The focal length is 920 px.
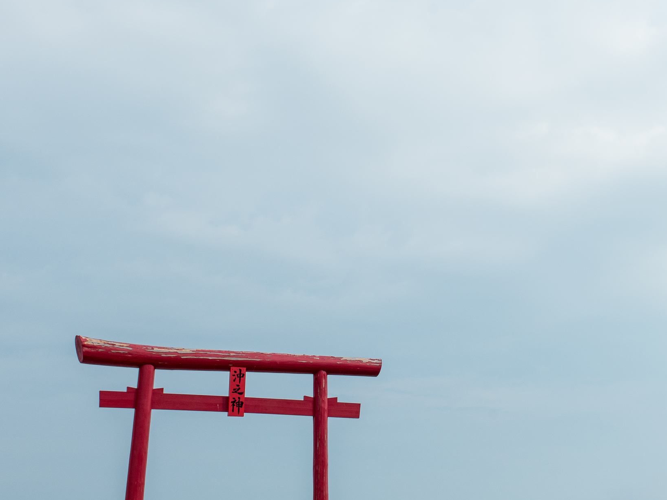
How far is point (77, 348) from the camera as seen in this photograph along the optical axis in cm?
1418

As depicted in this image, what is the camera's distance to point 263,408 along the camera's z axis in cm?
1477

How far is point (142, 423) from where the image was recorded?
14139 mm

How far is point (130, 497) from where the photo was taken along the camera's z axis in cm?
1395

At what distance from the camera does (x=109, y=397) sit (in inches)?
555

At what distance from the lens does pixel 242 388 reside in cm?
1474

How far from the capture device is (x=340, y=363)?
15.0 meters

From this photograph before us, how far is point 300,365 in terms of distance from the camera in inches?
586

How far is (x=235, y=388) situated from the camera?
48.1 feet
